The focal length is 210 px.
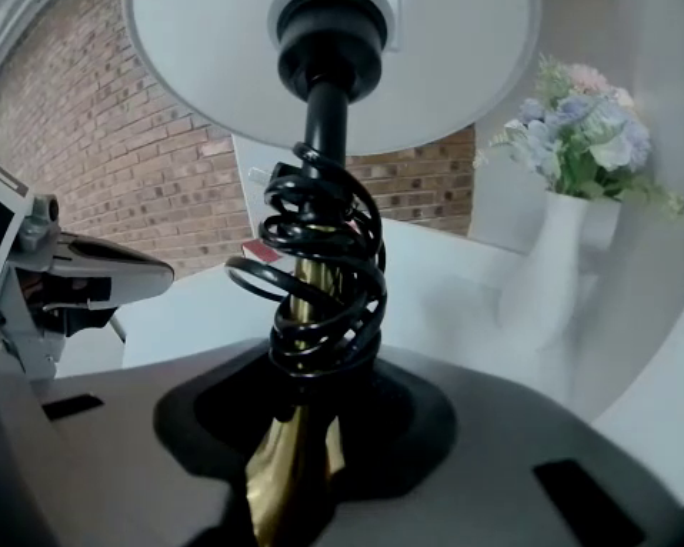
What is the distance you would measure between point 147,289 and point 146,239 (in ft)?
3.263

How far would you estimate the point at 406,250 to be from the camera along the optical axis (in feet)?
1.537

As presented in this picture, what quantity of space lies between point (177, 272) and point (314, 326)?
1.108m

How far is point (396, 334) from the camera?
30.9cm

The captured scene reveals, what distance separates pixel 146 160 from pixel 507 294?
3.862 ft

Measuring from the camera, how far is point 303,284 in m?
0.078

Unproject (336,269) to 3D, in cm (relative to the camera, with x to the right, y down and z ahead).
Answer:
(-0.2, -0.2, 8.4)

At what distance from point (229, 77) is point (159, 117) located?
88.3 centimetres

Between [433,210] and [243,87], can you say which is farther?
[433,210]

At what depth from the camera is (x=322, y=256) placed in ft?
0.258

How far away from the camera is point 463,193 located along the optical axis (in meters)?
0.790

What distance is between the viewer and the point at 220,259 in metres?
0.854

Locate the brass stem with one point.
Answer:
[282,482]

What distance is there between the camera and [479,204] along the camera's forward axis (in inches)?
30.88

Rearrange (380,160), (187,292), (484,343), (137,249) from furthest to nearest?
(137,249)
(380,160)
(187,292)
(484,343)

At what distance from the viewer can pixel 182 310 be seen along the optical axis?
37.7cm

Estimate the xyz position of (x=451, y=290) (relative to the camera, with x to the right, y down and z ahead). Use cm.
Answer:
(19.3, 3.4, 37.1)

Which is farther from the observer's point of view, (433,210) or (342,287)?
(433,210)
